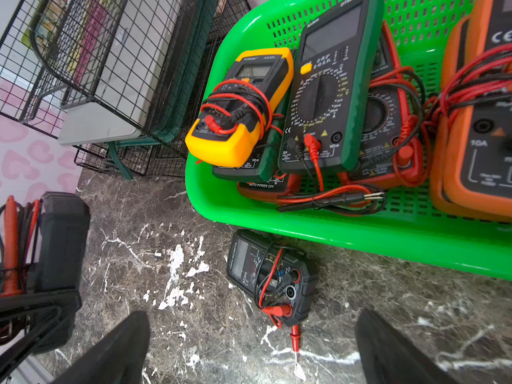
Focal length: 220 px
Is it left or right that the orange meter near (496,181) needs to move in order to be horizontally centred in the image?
Left.
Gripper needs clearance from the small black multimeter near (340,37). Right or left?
Left.
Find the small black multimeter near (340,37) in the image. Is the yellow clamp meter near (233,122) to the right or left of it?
Left.
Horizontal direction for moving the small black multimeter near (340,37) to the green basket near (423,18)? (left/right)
Right.
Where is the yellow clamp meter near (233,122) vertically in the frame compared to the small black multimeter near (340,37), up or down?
Down.
